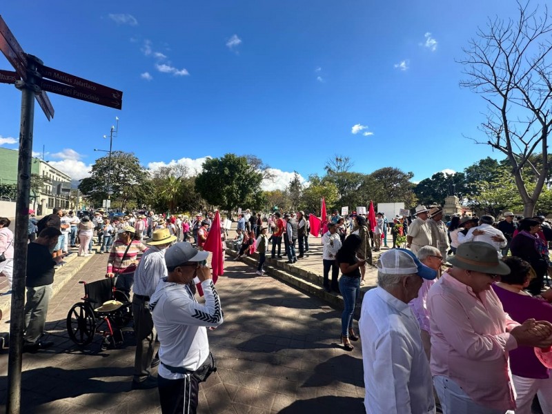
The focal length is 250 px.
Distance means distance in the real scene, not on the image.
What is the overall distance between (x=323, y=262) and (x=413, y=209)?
50687 mm

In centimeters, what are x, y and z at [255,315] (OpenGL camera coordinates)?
(-41, -217, -503)

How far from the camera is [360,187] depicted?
40844 millimetres

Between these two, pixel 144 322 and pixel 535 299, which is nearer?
pixel 535 299

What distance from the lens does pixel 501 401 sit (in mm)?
1669

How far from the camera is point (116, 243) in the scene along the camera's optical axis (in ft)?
14.6

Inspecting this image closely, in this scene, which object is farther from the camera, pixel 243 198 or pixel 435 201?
pixel 435 201

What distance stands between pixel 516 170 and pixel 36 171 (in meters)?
73.7

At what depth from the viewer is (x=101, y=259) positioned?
33.0 ft

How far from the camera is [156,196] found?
42.5 m

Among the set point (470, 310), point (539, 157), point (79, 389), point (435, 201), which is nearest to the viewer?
point (470, 310)

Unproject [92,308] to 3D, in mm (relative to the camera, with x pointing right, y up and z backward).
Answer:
(-2783, -1536, -3828)

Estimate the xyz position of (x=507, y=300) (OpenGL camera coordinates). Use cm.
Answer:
(199, -80, -217)

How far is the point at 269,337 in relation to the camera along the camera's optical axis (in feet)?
13.6

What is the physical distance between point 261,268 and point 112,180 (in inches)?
1237

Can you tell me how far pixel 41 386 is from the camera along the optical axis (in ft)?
9.64

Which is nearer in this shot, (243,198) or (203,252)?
(203,252)

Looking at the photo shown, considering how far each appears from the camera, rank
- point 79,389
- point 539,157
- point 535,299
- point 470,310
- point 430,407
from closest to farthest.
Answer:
point 430,407
point 470,310
point 535,299
point 79,389
point 539,157

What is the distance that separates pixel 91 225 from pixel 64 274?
3730 millimetres

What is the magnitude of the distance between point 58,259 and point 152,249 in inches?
75.4

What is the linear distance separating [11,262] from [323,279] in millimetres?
6535

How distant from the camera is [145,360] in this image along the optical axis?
3.05 m

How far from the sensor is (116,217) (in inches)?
539
